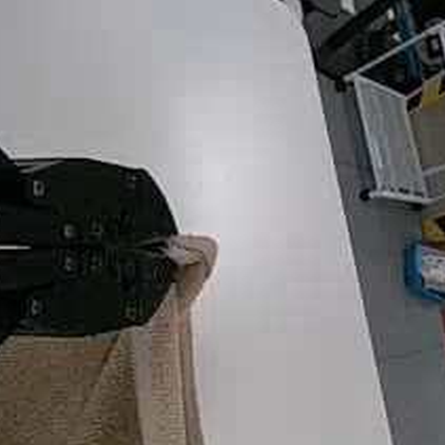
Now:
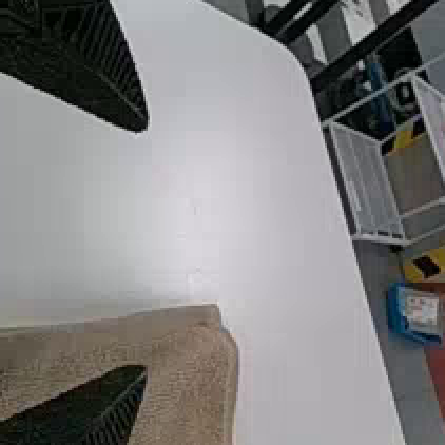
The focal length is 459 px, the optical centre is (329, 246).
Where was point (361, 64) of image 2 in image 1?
[391, 13]
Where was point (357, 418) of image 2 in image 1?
[333, 363]
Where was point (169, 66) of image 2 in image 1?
[162, 28]
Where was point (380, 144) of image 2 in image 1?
[406, 99]
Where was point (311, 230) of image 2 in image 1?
[299, 188]
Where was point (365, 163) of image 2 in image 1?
[390, 120]
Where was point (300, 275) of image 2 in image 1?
[285, 230]
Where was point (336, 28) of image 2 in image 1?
out of view
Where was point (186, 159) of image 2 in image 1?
[176, 119]
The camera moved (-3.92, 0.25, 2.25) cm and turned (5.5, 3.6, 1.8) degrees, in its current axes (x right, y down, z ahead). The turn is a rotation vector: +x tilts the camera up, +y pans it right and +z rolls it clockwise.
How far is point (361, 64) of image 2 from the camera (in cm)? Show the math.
In image 1: (391, 13)
Lens distortion: small
With the camera's turn undone = (391, 13) rotated by (-5.5, -3.6, -1.8) degrees = (354, 66)
Shift in x = 354 - 361 = -7 px, too small to triangulate
Estimated depth ≈ 246.7 cm
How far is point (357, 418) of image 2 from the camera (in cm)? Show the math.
In image 1: (333, 363)
Lens distortion: small
With the camera's turn undone = (333, 363) rotated by (-5.5, -3.6, -1.8) degrees = (308, 412)
Shift in x = 308 - 357 = -49 px
Pixels from centre = 308 - 329 = -21 px
Depth = (focal length * move right - pixels from centre * move ahead) / shift = (459 * (-3.92) - (-21) * 2.25) / (-49) = (-1799.28 - (-47.25)) / (-49) = -1752.03 / (-49) = 35.8 cm
